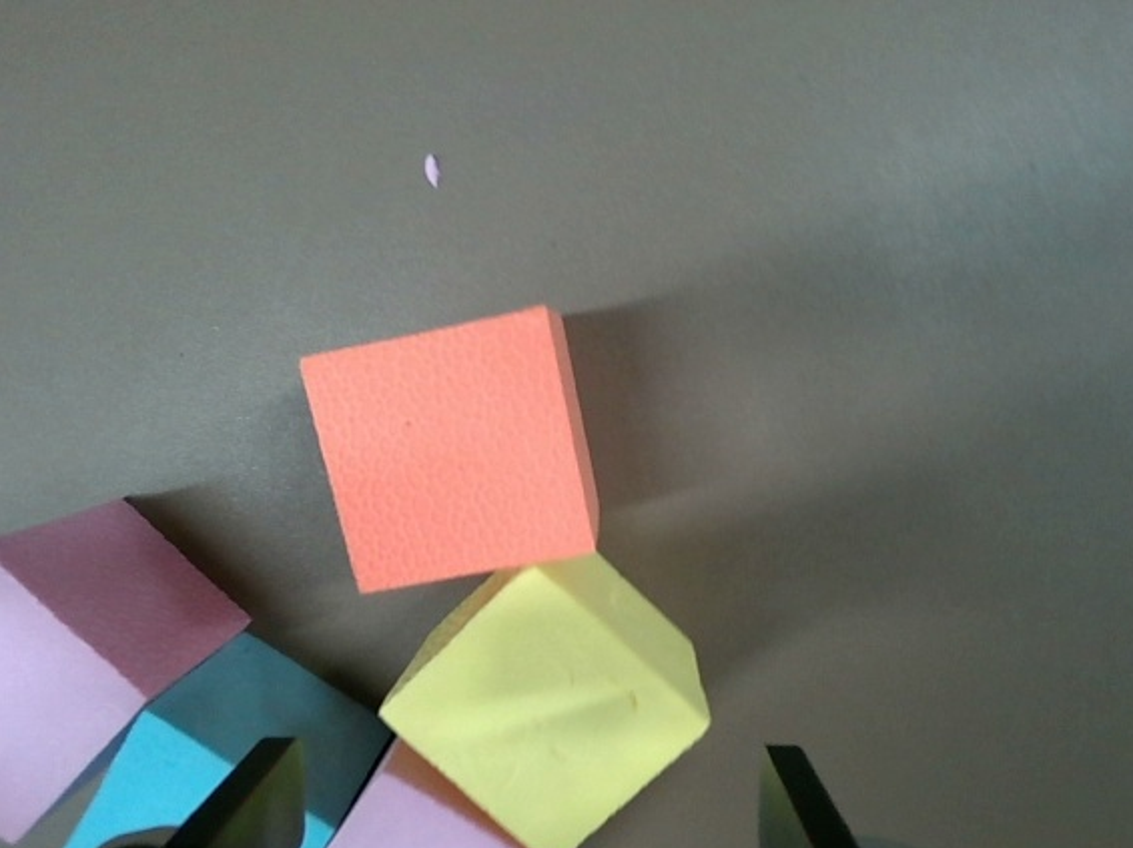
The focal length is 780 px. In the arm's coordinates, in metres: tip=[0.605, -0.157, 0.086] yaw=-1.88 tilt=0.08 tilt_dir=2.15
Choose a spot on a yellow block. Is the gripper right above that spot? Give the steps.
Yellow block: pixel (550, 696)
Spot straight below the gripper: (547, 715)
Gap right in the picture ≈ 0.002 m
Gap up in the picture ≈ 0.005 m
Picture right, in the arm's axes = (cos(yaw), sin(yaw)) = (cos(-1.88), sin(-1.88)) = (-0.304, -0.953)
Picture up, in the arm's axes = (-sin(yaw), cos(yaw)) = (0.953, -0.304)
Move = gap right · picture right + gap up · picture up = 0.002 · (-0.304, -0.953) + 0.005 · (0.953, -0.304) = (0.004, -0.003) m
New position = tip + move = (0.605, -0.157) + (0.004, -0.003) = (0.609, -0.160) m
Length of the move = √(0.004² + (-0.003)²) = 0.005 m
Lined up (within 0.02 m)? 0.005 < 0.02, so yes
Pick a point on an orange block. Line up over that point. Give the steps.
Orange block: pixel (448, 430)
Spot straight below the gripper: (547, 715)
Gap right in the picture ≈ -0.020 m
Gap up in the picture ≈ 0.073 m
Picture right, in the arm's axes = (cos(yaw), sin(yaw)) = (cos(-1.88), sin(-1.88)) = (-0.304, -0.953)
Picture up, in the arm's axes = (-sin(yaw), cos(yaw)) = (0.953, -0.304)
Move = gap right · picture right + gap up · picture up = -0.020 · (-0.304, -0.953) + 0.073 · (0.953, -0.304) = (0.076, -0.003) m
New position = tip + move = (0.605, -0.157) + (0.076, -0.003) = (0.681, -0.160) m
Length of the move = √(0.076² + (-0.003)²) = 0.076 m
Lined up already (within 0.02 m)? 0.076 ≥ 0.02, so no
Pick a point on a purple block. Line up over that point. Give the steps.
Purple block: pixel (69, 620)
Spot straight below the gripper: (547, 715)
Gap right in the picture ≈ -0.127 m
Gap up in the picture ≈ 0.025 m
Picture right, in the arm's axes = (cos(yaw), sin(yaw)) = (cos(-1.88), sin(-1.88)) = (-0.304, -0.953)
Picture up, in the arm's axes = (-sin(yaw), cos(yaw)) = (0.953, -0.304)
Move = gap right · picture right + gap up · picture up = -0.127 · (-0.304, -0.953) + 0.025 · (0.953, -0.304) = (0.062, 0.113) m
New position = tip + move = (0.605, -0.157) + (0.062, 0.113) = (0.667, -0.044) m
Length of the move = √(0.062² + 0.113²) = 0.129 m
Lined up already (within 0.02 m)? 0.129 ≥ 0.02, so no
